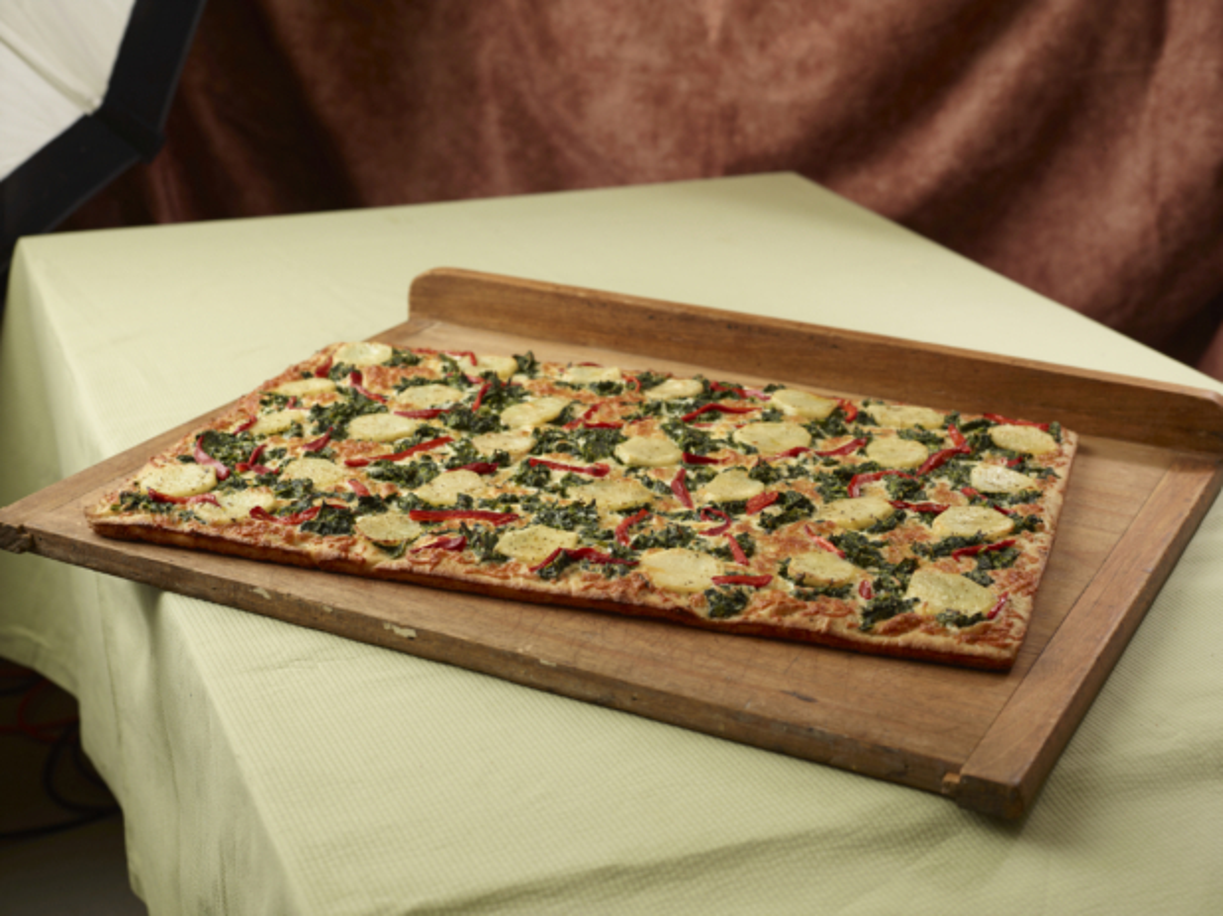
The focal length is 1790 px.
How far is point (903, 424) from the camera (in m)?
1.085
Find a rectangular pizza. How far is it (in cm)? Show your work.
Position in the image: (626, 493)
Opposite edges: (111, 493), (1053, 533)
Apparent size = √((1053 − 111)² + (533 − 493)²) = 943 px
Actual size ≈ 52.0 cm
Distance from the camera = focal length × actual size / apparent size = 1790 × 52.0 / 943 = 98.7 cm
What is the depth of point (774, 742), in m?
0.831
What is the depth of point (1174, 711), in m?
0.872
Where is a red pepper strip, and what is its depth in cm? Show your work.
Position in the image: (402, 454)
Opposite edges: (345, 463), (454, 438)
Apparent size = √((454 − 345)² + (463 − 438)²) = 112 px
Actual size ≈ 6.6 cm
Distance from the camera = focal length × actual size / apparent size = 1790 × 6.6 / 112 = 105.5 cm
